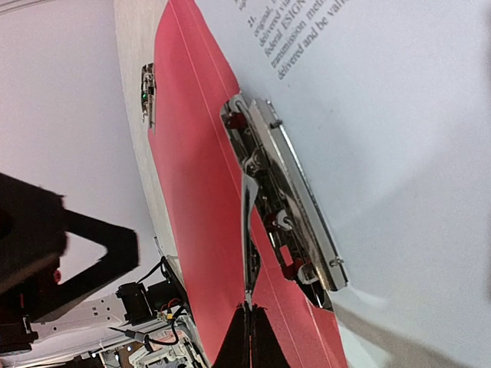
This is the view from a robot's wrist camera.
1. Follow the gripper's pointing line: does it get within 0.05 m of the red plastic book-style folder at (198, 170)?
Yep
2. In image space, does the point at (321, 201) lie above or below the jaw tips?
In the 2D image, the point at (321, 201) is above the jaw tips.
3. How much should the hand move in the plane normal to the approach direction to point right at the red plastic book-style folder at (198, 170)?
Shift 0.034 m left and 0.021 m up.
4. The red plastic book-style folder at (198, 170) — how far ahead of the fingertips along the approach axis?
About 0.102 m along the axis.
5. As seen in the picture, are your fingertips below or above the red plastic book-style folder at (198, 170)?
In the picture, the fingertips are below the red plastic book-style folder at (198, 170).
